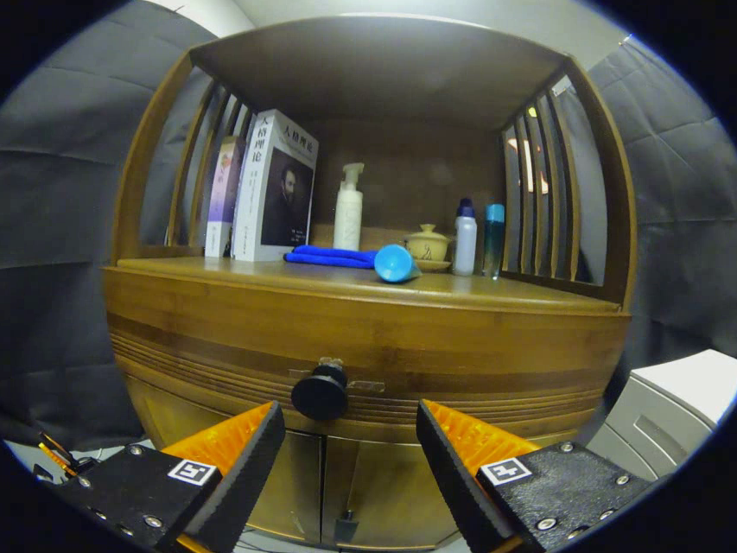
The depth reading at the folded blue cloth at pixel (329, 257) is 401 mm.
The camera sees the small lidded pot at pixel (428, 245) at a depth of 432 mm.
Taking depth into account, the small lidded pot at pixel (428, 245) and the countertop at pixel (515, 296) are 236 mm apart.
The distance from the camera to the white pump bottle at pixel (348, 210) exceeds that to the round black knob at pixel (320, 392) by 290 mm.
